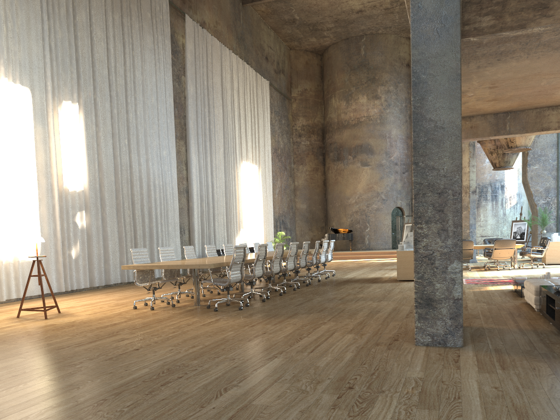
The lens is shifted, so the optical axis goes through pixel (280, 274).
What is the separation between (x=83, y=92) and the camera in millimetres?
11499

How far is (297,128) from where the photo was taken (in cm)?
2703

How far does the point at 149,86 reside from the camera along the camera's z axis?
46.0ft

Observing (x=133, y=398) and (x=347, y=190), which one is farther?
(x=347, y=190)

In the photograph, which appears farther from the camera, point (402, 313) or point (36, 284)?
point (36, 284)

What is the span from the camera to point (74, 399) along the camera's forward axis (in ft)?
11.3

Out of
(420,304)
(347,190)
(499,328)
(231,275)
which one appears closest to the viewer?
(420,304)

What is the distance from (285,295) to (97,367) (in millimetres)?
5406

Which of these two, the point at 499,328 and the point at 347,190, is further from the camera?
the point at 347,190

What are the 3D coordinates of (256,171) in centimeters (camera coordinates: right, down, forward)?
(-105, -466, 2162)

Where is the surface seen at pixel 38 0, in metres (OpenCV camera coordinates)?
(-5.18, -5.87, 10.29)

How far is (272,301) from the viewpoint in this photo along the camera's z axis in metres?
8.57

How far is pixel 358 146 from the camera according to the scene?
2561cm

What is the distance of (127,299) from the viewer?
9.53 metres

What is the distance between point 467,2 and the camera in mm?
4538

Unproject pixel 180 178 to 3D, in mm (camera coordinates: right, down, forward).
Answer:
(-3301, -3190, 15897)

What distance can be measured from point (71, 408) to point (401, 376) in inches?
94.5

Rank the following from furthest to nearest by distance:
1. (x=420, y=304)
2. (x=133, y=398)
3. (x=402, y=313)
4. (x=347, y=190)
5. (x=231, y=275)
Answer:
(x=347, y=190) → (x=231, y=275) → (x=402, y=313) → (x=420, y=304) → (x=133, y=398)

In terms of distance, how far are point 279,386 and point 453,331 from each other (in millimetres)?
1994

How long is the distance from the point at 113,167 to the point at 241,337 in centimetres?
890

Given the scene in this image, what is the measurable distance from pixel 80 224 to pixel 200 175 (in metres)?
6.19

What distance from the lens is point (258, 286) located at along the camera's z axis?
11.4 meters

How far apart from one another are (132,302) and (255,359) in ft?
17.7
